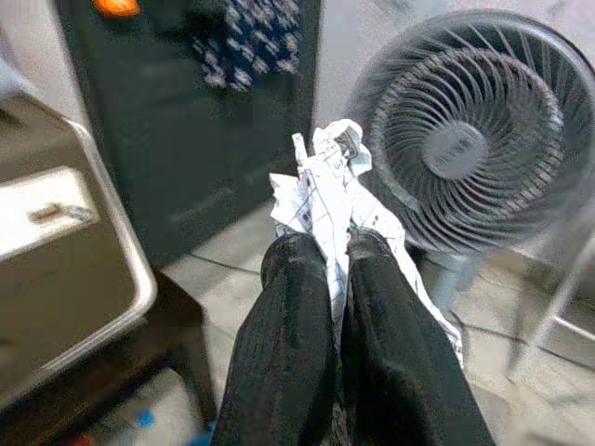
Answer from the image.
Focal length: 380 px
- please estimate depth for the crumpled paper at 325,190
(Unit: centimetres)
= 8.8
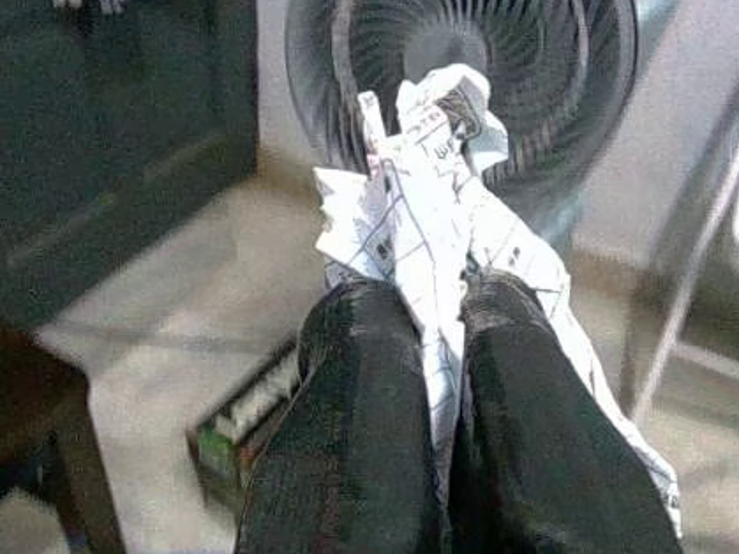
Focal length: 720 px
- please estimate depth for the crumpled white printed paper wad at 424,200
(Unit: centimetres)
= 8.7
